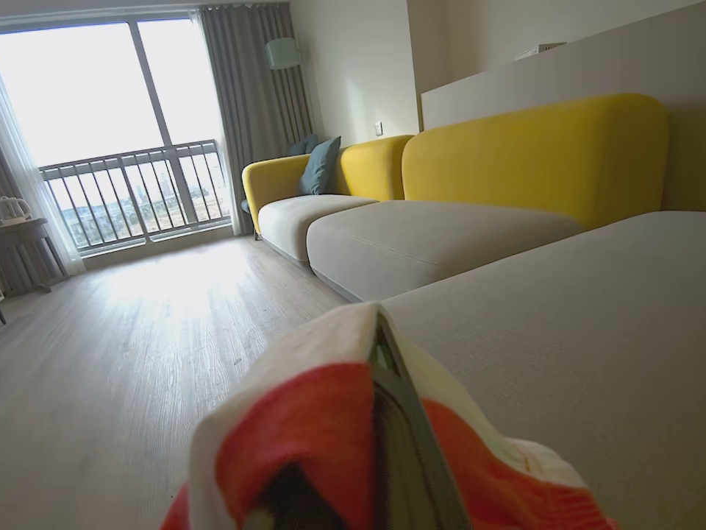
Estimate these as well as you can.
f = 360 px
Query: Can you tell how much farther the camera is from the spot at pixel (152, 290) than from the spot at pixel (654, 203) in m? No need to be exact. Just the number.
Result: 1.3
Query: distance from camera to the spot at pixel (321, 212) in m? No need to be exact. Just the number.
Result: 1.9
Query: what depth is the spot at pixel (207, 129) at
Report lengths in m. No need to be exact. Just the number.
Result: 3.7
Query: Please compare the spot at pixel (355, 140) and the spot at pixel (469, 174) and say which is nearer to the camera.
Result: spot at pixel (469, 174)
Query: Camera-to-spot at pixel (204, 193) range in m? No need to be exact. Just the number.
Result: 3.8
Query: how far the spot at pixel (321, 212) from the spot at pixel (469, 174)
Report lengths in m. No need to be exact. Just the number.
Result: 0.8
